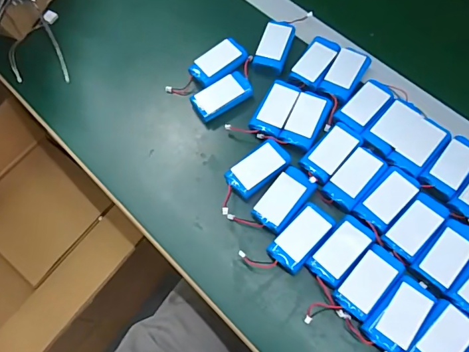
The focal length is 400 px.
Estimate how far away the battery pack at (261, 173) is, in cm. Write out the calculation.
Edge pixels: (232, 189), (282, 147)
Physical span ≈ 6.9 cm
Span in the image = √((282 - 232)² + (189 - 147)²) = 65 px
Distance = focal length · physical span / span in the image = 400 · 6.9 / 65 = 42.5 cm
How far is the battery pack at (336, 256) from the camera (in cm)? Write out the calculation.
Edge pixels: (363, 224), (319, 277)
Physical span ≈ 6.6 cm
Span in the image = √((363 - 319)² + (277 - 224)²) = 69 px
Distance = focal length · physical span / span in the image = 400 · 6.6 / 69 = 38.3 cm
